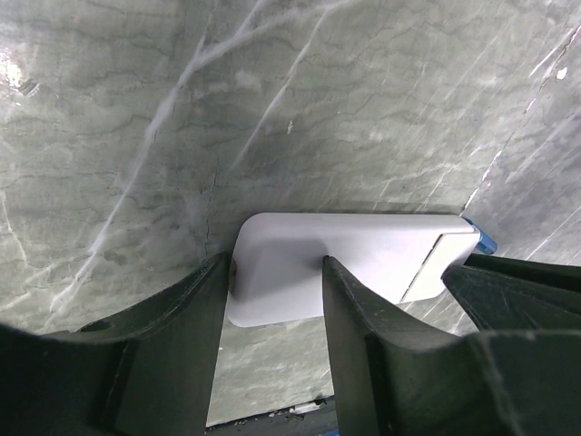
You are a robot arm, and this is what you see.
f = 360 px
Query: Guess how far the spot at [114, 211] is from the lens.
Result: 4.7 in
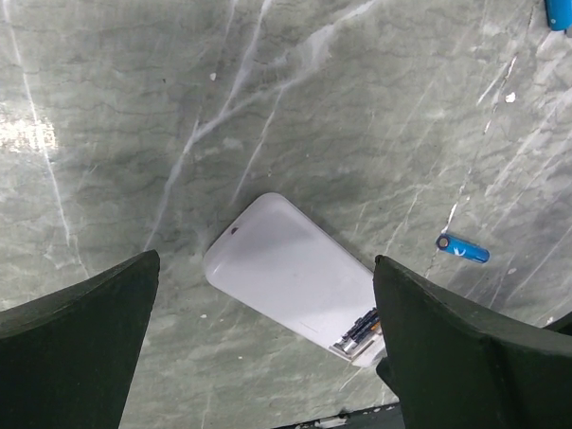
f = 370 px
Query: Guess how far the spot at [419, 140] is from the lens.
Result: 7.8 in
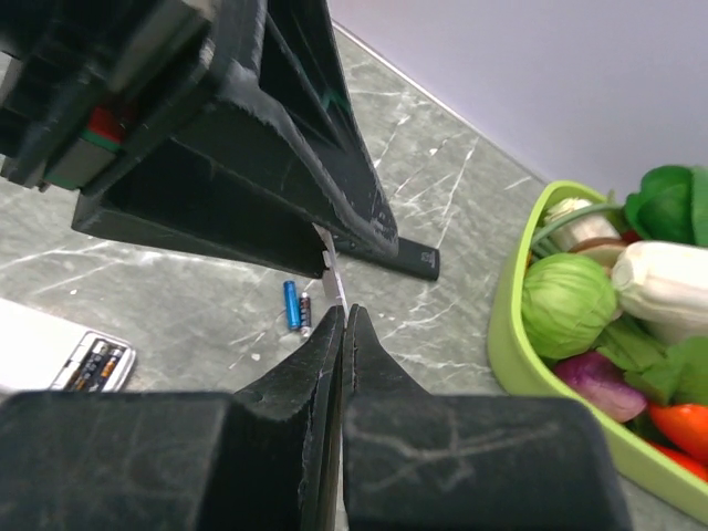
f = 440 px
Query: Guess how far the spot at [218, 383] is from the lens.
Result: 12.7 in
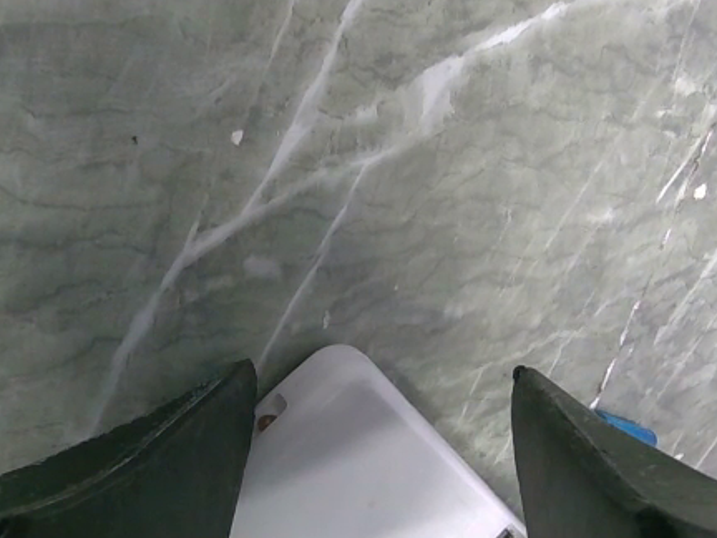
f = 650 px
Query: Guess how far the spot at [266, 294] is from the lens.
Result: 5.8 in
